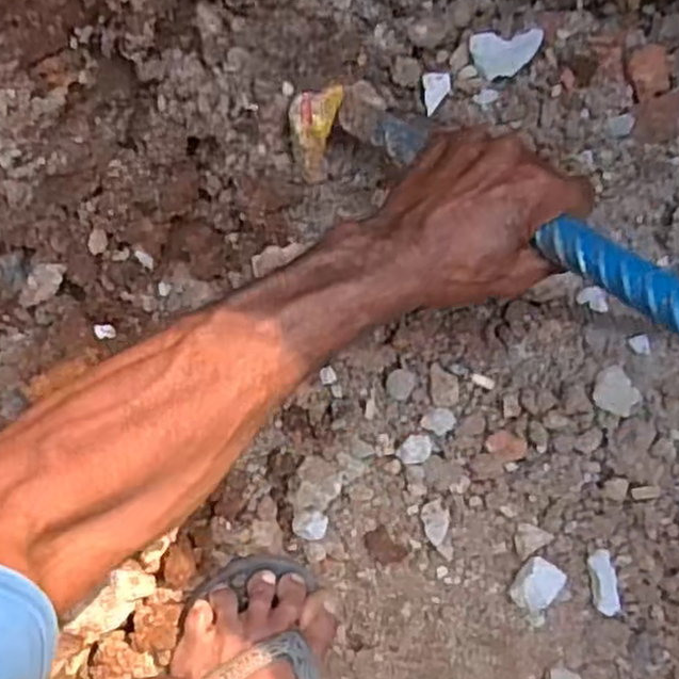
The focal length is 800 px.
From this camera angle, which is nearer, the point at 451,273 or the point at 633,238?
the point at 451,273

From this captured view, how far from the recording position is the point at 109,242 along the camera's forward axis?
1.972 feet

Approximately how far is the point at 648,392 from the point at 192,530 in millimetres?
334

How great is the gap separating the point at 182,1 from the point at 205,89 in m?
0.056

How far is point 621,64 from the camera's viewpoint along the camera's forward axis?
1.806ft

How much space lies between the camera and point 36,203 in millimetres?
564

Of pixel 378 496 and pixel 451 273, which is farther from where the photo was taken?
pixel 378 496

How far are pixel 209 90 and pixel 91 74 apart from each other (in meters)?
0.073

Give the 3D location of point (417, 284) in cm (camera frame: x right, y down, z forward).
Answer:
(4.0, -2.7, 41.6)

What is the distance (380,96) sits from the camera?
22.23 inches

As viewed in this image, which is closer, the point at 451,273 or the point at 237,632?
the point at 451,273

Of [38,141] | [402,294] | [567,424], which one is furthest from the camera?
[567,424]

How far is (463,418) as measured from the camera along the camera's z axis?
0.594 m

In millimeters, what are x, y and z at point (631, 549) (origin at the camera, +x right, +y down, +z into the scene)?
(212, 152, 570)

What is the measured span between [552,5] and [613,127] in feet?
0.302

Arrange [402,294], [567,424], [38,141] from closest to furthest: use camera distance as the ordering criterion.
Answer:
[402,294]
[38,141]
[567,424]

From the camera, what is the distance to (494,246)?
1.396 ft

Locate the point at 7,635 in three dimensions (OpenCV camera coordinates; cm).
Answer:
(-9.7, 8.7, 22.9)

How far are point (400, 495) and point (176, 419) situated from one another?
0.293 m

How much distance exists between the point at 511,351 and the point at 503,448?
2.79 inches

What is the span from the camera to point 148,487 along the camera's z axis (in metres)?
0.334

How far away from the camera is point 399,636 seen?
0.584 m

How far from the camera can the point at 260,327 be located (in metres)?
0.376
